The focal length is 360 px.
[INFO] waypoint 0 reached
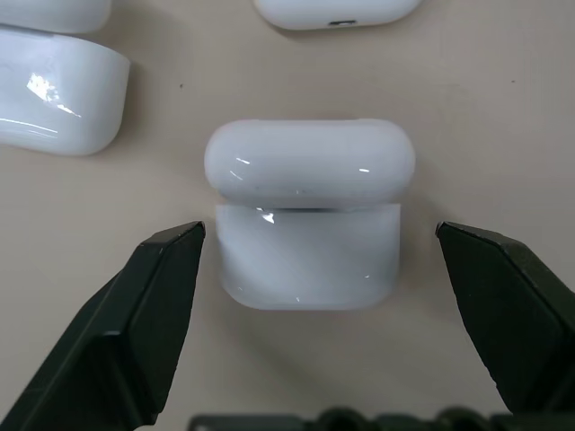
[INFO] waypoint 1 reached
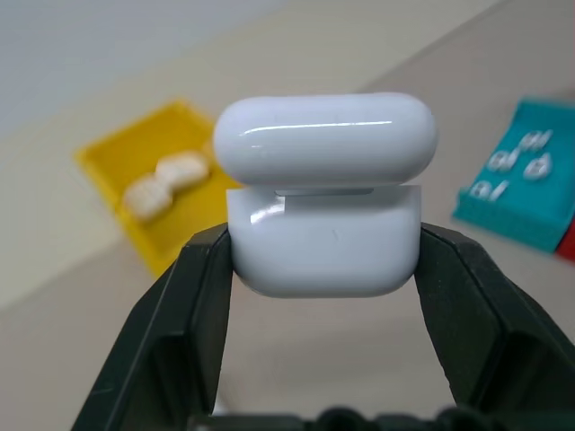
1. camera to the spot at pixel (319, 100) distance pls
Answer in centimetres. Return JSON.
{"estimate_cm": 7.7}
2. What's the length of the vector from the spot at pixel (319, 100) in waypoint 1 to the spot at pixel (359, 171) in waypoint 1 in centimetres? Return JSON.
{"estimate_cm": 1.8}
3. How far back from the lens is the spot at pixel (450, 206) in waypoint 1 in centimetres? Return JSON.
{"estimate_cm": 30.5}
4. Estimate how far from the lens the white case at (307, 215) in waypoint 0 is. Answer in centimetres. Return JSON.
{"estimate_cm": 8.9}
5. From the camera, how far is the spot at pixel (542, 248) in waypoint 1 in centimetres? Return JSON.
{"estimate_cm": 24.7}
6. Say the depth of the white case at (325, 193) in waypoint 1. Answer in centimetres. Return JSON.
{"estimate_cm": 8.8}
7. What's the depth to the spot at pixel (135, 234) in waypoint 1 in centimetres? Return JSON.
{"estimate_cm": 28.0}
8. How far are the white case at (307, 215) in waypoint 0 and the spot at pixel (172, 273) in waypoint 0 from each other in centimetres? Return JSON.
{"estimate_cm": 3.5}
